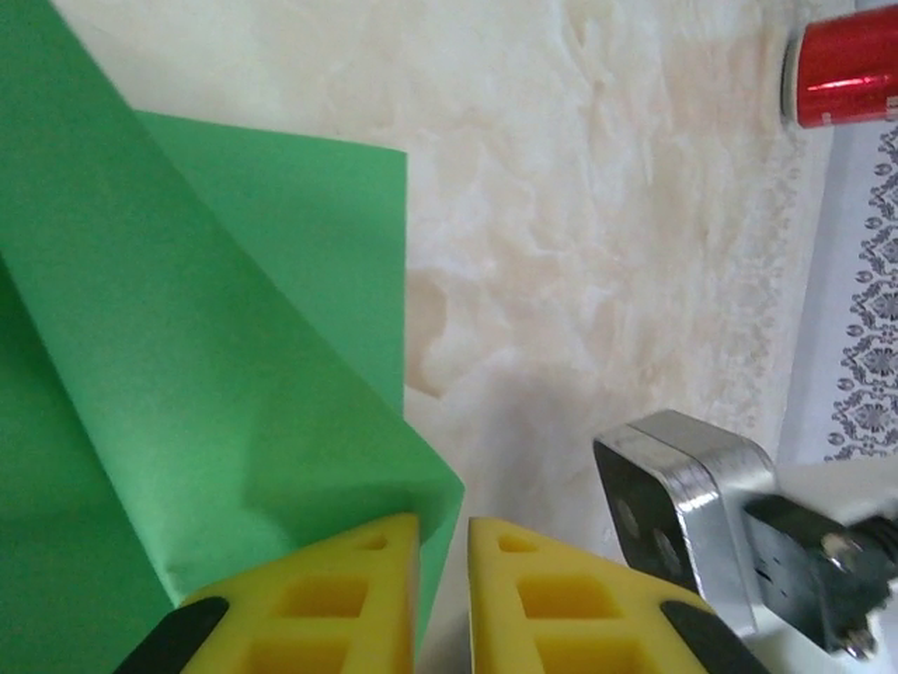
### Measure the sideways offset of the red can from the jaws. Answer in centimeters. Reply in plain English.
24.2 centimeters right, more or less.

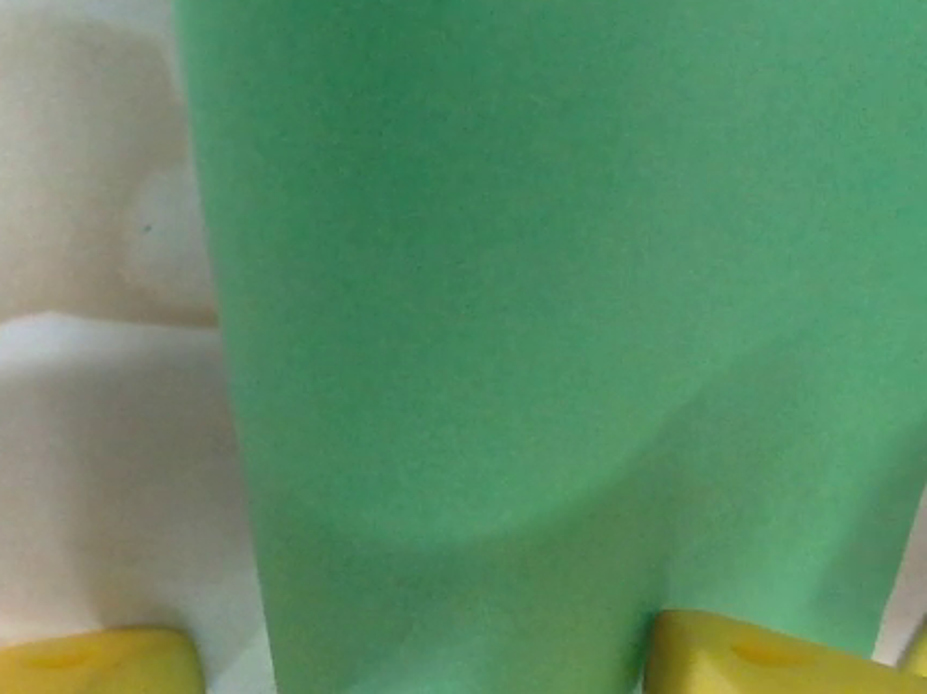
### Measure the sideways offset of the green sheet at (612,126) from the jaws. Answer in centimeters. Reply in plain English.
1.6 centimeters right, more or less.

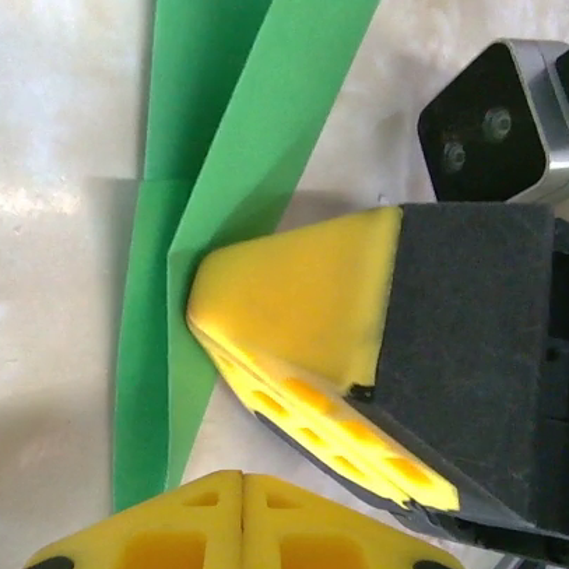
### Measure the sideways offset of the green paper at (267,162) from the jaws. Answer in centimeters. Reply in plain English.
0.5 centimeters right, more or less.

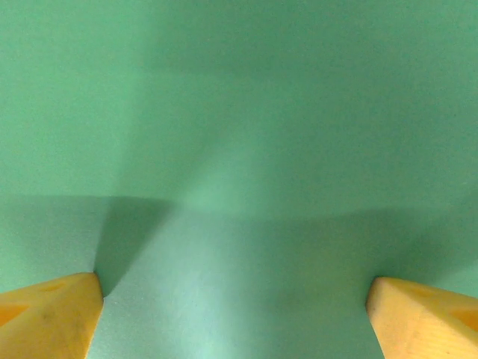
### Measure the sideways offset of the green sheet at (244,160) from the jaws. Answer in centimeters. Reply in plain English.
0.2 centimeters right, more or less.

